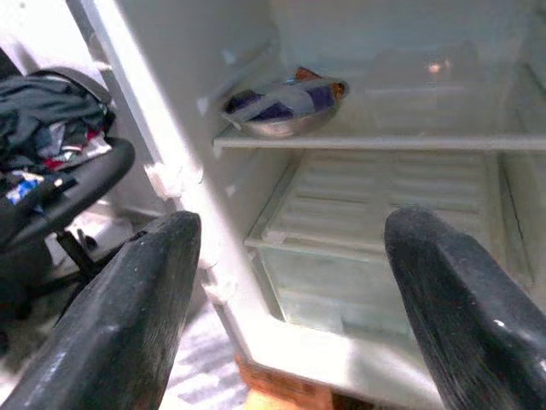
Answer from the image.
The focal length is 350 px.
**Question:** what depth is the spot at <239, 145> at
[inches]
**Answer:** 17.1 inches or so.

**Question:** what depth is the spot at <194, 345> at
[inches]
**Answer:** 37.6 inches or so.

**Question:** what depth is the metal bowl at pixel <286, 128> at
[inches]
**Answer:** 16.0 inches or so.

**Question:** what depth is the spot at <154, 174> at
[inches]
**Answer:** 15.4 inches or so.

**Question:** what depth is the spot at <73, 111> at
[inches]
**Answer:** 35.2 inches or so.

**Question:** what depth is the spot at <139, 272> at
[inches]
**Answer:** 2.6 inches or so.

